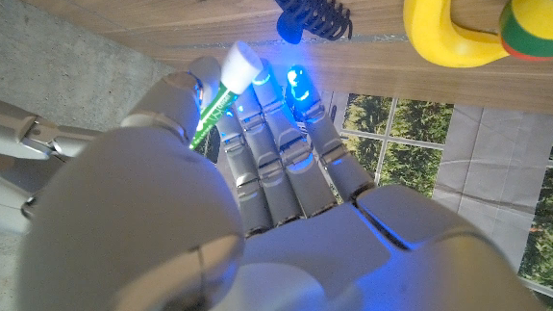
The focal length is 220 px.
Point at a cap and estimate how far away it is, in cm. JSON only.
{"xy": [241, 68], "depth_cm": 11.8}
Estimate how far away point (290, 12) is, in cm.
22.5
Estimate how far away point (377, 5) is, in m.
0.229
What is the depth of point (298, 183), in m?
0.115
